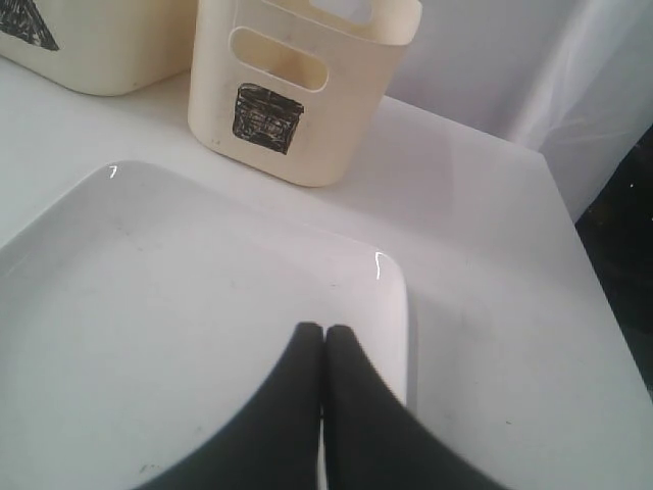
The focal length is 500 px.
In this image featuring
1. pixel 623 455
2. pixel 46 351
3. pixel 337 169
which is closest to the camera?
pixel 46 351

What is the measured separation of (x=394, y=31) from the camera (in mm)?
545

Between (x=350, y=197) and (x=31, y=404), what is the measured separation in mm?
312

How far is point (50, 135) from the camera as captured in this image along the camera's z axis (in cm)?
41.9

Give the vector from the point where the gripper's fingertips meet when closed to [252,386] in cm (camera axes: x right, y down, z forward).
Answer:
(-4.2, 6.2, 17.5)

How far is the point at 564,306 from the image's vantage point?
45.4cm

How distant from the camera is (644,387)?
40.2 cm

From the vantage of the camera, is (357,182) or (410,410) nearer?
(410,410)

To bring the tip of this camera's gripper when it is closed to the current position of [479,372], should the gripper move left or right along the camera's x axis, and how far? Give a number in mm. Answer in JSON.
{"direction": "right", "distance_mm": 110}

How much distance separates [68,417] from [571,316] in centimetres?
39.5

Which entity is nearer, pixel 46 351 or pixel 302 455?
pixel 302 455

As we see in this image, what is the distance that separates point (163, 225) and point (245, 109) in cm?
12.2

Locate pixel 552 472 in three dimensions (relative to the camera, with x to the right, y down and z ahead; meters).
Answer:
(0.141, 0.153, 0.314)

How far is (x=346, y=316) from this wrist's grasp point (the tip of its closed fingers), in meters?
0.243

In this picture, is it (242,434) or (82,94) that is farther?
(82,94)

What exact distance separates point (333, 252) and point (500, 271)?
0.167 metres

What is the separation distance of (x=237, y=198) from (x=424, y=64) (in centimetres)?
41.6

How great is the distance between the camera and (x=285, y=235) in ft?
1.337

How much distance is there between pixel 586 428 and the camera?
35.0cm

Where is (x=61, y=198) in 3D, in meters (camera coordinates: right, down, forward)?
(-0.180, -0.018, 0.347)

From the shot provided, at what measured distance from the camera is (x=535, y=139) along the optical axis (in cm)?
74.8

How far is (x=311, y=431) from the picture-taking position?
0.074 metres

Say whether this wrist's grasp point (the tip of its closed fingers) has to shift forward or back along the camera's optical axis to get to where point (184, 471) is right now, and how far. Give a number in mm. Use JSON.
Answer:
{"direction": "back", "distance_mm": 59}

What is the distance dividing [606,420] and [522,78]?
50.8 cm

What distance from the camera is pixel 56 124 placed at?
43.4 cm

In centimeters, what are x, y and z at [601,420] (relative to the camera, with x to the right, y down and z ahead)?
(19.6, 13.8, 36.0)

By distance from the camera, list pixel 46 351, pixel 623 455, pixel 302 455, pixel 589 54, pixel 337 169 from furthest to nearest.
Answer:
pixel 589 54
pixel 337 169
pixel 623 455
pixel 46 351
pixel 302 455
